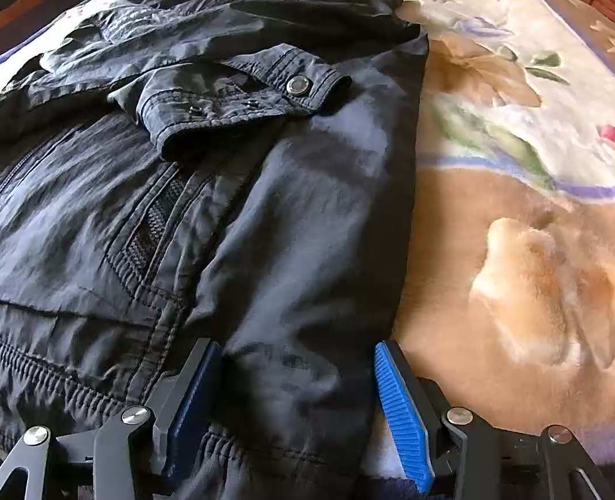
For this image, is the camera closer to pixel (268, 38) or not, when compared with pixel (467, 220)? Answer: no
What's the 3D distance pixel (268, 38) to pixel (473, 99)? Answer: I'd say 0.166 metres.
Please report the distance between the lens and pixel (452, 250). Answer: Its depth is about 0.152 metres.
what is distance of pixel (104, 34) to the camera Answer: It's 0.378 metres away.
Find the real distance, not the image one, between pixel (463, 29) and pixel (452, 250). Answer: That's roughly 0.391 metres.
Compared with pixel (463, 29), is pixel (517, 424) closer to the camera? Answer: yes
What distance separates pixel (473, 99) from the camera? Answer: Close to 0.237 metres.
